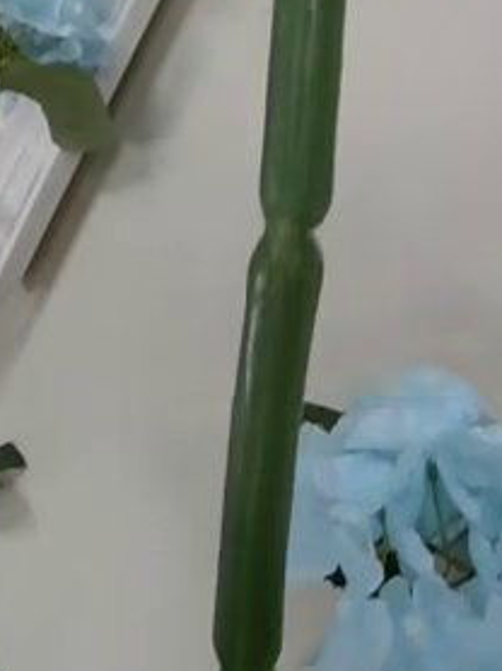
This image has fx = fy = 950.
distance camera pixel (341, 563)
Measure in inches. 14.2 in
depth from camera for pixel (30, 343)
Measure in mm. 745 mm
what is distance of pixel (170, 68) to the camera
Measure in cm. 70.2 cm
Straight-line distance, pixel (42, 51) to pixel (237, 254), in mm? 224 mm
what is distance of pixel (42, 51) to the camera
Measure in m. 0.668 m
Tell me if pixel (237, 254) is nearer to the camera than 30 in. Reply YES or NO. YES
